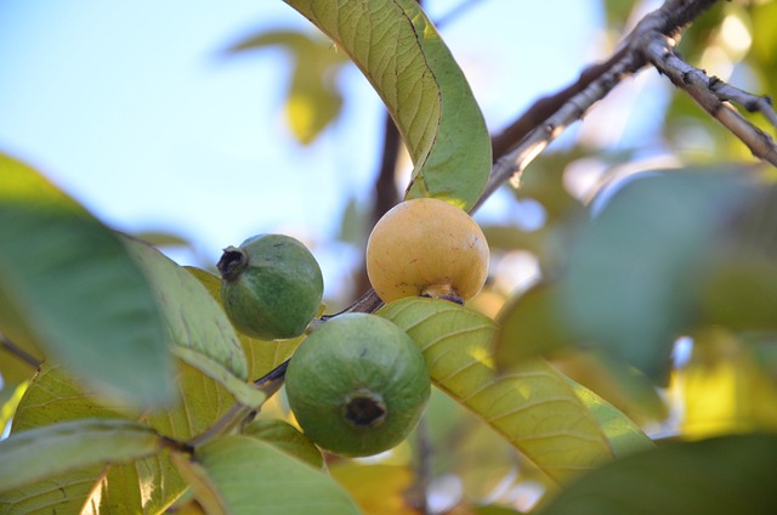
- Quick one: is the green guava fruit @ 357,385 under 3.1 inches wide? (yes/no)
- Yes.
- Using depth, how far is the green guava fruit @ 357,385 from the green leaf @ 506,395?
- Approximately 1.7 inches.
